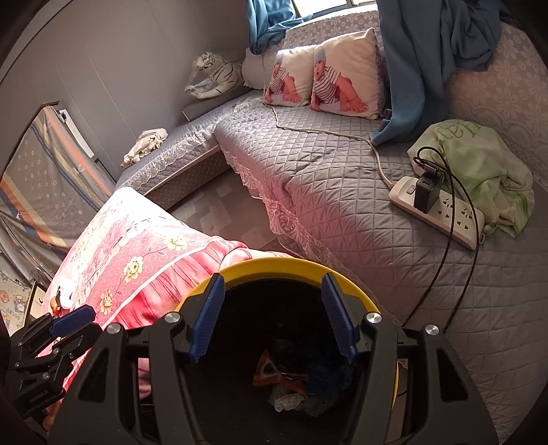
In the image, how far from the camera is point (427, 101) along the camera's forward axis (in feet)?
1.424

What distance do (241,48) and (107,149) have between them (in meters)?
1.857

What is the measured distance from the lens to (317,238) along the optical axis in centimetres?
50.8

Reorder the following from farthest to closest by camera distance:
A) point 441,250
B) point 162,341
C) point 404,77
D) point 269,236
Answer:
1. point 269,236
2. point 404,77
3. point 441,250
4. point 162,341

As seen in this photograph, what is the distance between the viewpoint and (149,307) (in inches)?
9.59

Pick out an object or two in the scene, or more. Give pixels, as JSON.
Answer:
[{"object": "green cloth", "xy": [480, 161]}]

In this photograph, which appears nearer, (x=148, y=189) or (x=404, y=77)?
(x=404, y=77)

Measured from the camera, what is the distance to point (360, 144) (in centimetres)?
54.4

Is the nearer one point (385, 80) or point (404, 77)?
point (404, 77)

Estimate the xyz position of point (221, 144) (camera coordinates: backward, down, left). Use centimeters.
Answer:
(-119.4, -47.2, 31.8)

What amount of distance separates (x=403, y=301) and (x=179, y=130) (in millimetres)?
1999

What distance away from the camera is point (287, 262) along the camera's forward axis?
0.233 m

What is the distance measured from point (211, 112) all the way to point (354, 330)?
202.7cm

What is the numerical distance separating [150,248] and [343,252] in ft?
1.211

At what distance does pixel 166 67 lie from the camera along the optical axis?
1.540 meters

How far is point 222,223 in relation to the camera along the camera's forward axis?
4.028ft

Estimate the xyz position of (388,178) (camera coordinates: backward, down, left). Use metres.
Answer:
(-0.403, -0.096, -0.249)

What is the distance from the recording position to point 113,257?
0.324 m
